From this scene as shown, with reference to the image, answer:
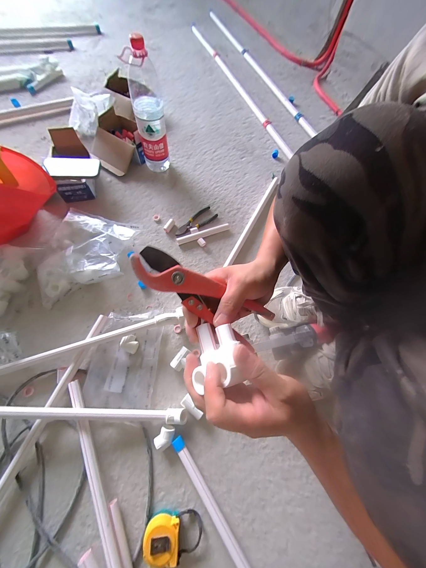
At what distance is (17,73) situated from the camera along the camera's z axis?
83.9 cm

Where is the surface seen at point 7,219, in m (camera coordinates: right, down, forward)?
(-0.553, -0.173, 0.534)

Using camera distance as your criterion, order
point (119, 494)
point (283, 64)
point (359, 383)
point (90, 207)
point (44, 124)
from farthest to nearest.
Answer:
point (283, 64) → point (44, 124) → point (90, 207) → point (119, 494) → point (359, 383)

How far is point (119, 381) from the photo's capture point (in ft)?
1.549

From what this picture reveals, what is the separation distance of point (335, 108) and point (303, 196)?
129.2cm

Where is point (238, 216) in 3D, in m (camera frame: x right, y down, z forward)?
(0.089, -0.237, 0.696)

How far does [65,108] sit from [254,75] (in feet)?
3.185

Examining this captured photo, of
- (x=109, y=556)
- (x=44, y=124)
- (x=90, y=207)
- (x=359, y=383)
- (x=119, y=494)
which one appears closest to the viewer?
(x=359, y=383)

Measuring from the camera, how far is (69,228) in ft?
1.888

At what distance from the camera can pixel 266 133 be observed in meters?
0.876

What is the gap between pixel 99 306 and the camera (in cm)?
53.4

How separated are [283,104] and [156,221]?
0.938 m

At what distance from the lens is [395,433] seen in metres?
0.127

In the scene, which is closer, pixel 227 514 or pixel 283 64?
pixel 227 514

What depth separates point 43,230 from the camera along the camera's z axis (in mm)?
609

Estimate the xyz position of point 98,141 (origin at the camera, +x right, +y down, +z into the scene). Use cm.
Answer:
(-39.1, -48.9, 67.9)

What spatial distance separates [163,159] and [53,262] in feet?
1.621

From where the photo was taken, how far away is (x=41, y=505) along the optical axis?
0.385m

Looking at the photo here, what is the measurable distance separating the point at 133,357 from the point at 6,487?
1.012 ft

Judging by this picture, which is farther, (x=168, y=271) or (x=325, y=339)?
(x=325, y=339)

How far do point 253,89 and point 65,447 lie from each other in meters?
1.564

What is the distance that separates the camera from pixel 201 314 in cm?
26.3

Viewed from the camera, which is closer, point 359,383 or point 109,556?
point 359,383
